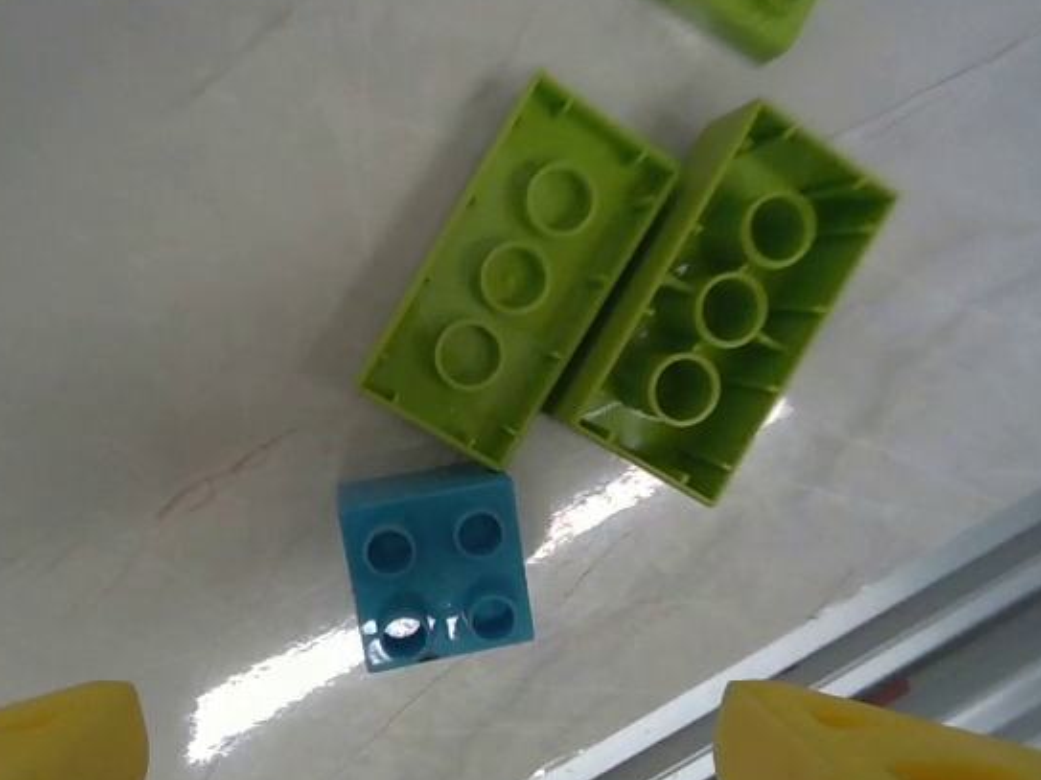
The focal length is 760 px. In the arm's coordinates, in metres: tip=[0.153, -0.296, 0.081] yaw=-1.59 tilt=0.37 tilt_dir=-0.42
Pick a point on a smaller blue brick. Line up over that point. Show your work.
Smaller blue brick: pixel (432, 535)
Going straight down, the gripper lands at: (393, 608)
Offset right in the image ≈ 0.008 m
Offset up in the image ≈ 0.012 m
Image right, in the arm's axes = (cos(yaw), sin(yaw)) = (cos(-1.59), sin(-1.59)) = (-0.019, -1.000)
Image up, in the arm's axes = (-sin(yaw), cos(yaw)) = (1.000, -0.019)
Move = offset right × image right + offset up × image up = 0.008 × (-0.019, -1.000) + 0.012 × (1.000, -0.019) = (0.012, -0.008) m
New position = tip + move = (0.153, -0.296) + (0.012, -0.008) = (0.165, -0.304) m
Length of the move = √(0.012² + (-0.008)²) = 0.014 m
Lined up before moving (within 0.02 m)? 0.014 < 0.02, so yes
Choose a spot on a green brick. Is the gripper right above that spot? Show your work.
Green brick: pixel (556, 209)
Going straight down, the gripper lands at: (393, 608)
Offset right in the image ≈ 0.032 m
Offset up in the image ≈ 0.071 m
Image right, in the arm's axes = (cos(yaw), sin(yaw)) = (cos(-1.59), sin(-1.59)) = (-0.019, -1.000)
Image up, in the arm's axes = (-sin(yaw), cos(yaw)) = (1.000, -0.019)
Move = offset right × image right + offset up × image up = 0.032 × (-0.019, -1.000) + 0.071 × (1.000, -0.019) = (0.070, -0.033) m
New position = tip + move = (0.153, -0.296) + (0.070, -0.033) = (0.223, -0.329) m
Length of the move = √(0.070² + (-0.033)²) = 0.077 m
Lined up (within 0.02 m)? 0.077 ≥ 0.02, so no
